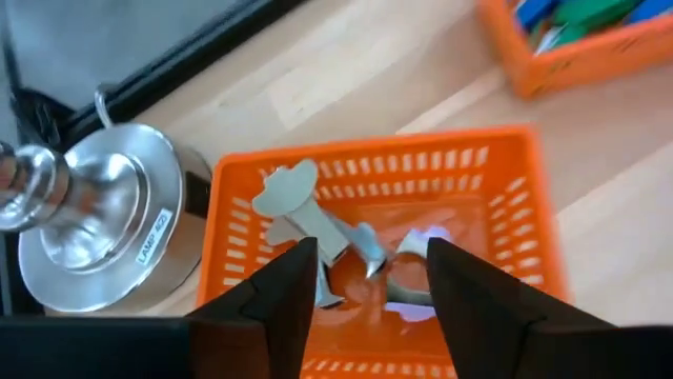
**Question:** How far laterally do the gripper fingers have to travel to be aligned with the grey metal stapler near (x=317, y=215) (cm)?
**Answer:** left 2.2 cm

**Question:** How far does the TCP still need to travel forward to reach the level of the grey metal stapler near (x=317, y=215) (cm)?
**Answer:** 6.1 cm

